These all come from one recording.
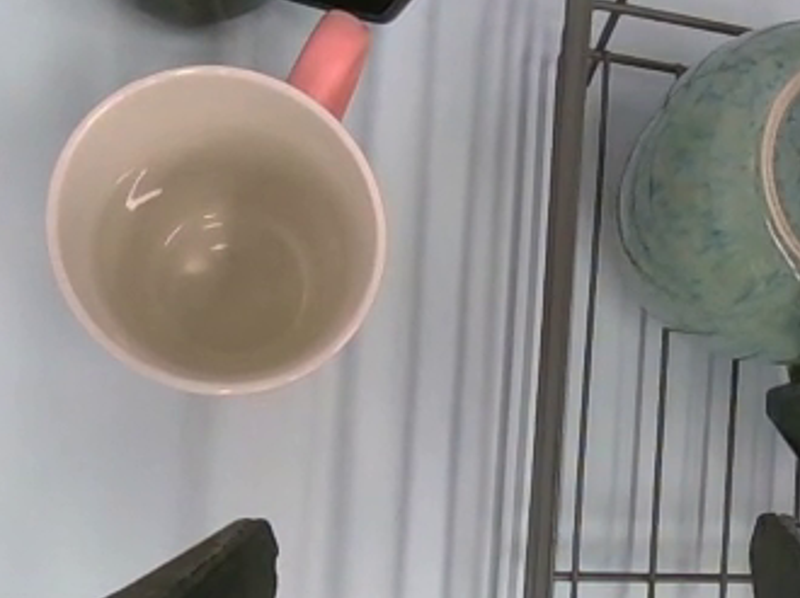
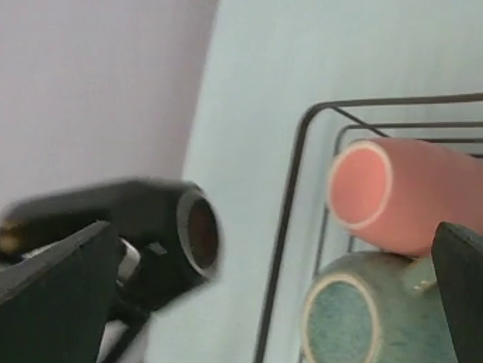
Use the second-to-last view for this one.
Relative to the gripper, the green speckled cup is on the right.
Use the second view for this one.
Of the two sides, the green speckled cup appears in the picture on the right.
